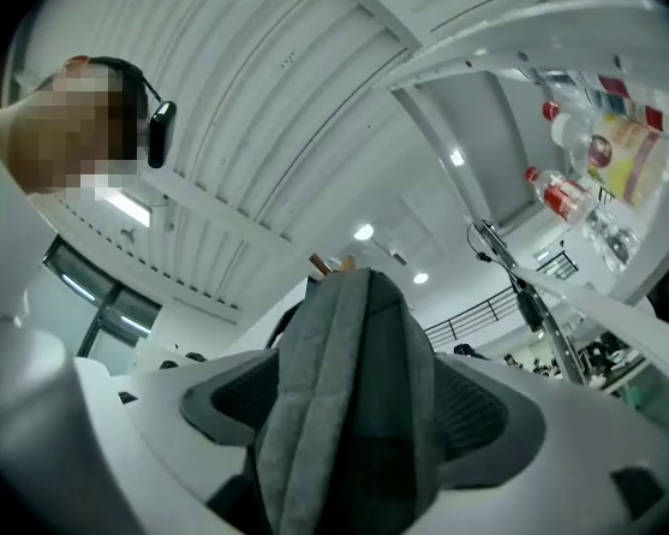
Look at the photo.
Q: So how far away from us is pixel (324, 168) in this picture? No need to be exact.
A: 4 feet.
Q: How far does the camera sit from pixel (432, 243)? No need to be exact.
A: 15 feet.
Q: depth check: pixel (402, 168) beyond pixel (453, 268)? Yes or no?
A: No.
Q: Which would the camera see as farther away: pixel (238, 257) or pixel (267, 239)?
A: Pixel (238, 257).
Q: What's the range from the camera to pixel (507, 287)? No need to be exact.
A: 13 feet.
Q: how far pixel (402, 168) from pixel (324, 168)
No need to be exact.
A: 2 feet.
